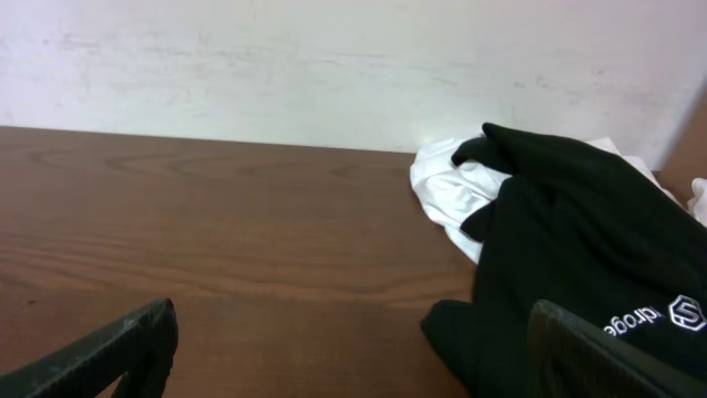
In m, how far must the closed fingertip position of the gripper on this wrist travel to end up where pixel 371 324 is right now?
0.219

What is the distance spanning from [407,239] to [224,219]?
0.210 m

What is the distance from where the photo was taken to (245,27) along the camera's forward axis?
0.511 m

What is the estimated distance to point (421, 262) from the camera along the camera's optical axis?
1.226 ft

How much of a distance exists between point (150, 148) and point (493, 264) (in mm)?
518

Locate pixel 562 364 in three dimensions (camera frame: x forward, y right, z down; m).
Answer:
(0.081, 0.048, 0.038)

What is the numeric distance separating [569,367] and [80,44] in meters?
0.688

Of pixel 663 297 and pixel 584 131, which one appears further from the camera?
pixel 584 131

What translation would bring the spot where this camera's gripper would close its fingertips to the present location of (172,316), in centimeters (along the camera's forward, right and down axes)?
(0.1, -4.8, -0.3)

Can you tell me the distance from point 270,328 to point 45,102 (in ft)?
1.889

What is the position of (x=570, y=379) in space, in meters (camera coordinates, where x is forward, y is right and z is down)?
(0.080, 0.050, 0.041)

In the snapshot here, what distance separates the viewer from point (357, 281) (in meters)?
0.343

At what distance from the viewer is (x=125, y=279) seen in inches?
12.72

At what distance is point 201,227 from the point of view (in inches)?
15.63

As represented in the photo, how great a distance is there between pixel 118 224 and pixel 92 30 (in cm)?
32.6

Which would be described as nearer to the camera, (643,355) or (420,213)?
(643,355)

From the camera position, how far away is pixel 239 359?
26.4cm

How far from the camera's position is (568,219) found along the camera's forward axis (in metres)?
0.341

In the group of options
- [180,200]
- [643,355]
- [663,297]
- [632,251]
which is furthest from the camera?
[180,200]

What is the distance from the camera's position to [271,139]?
0.600 m

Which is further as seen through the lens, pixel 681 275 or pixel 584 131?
pixel 584 131

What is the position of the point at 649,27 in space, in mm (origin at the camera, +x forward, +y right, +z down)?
(509, 428, -244)

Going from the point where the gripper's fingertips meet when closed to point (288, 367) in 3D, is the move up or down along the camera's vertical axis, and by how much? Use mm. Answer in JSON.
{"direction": "down", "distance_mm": 90}

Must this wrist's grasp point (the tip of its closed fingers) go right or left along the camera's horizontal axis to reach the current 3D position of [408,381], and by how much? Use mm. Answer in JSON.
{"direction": "right", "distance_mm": 42}

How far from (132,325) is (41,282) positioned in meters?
0.328

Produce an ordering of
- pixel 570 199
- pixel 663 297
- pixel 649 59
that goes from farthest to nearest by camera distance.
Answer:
1. pixel 649 59
2. pixel 570 199
3. pixel 663 297

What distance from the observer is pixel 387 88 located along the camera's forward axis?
0.555m
